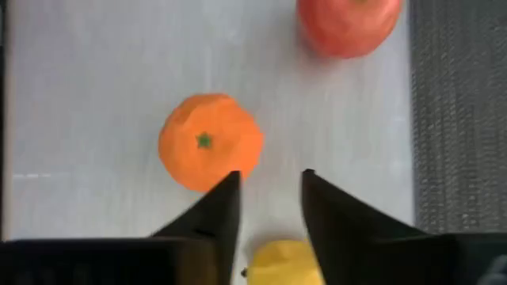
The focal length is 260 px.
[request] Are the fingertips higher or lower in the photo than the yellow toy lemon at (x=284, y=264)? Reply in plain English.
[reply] In the photo, the fingertips appear higher than the yellow toy lemon at (x=284, y=264).
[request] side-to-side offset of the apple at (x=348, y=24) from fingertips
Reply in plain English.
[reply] About 5.3cm to the right, I think.
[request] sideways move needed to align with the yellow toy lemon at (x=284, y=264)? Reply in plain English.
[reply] Roughly 1.2cm to the right for the yellow toy lemon at (x=284, y=264).
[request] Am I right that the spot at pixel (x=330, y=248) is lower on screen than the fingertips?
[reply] Yes.
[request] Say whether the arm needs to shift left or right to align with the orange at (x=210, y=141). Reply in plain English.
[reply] I'd say left.
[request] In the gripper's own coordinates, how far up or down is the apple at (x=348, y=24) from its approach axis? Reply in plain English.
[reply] The up/down move of the end effector in its own frame that lines it up with the apple at (x=348, y=24) is 6.8cm up.
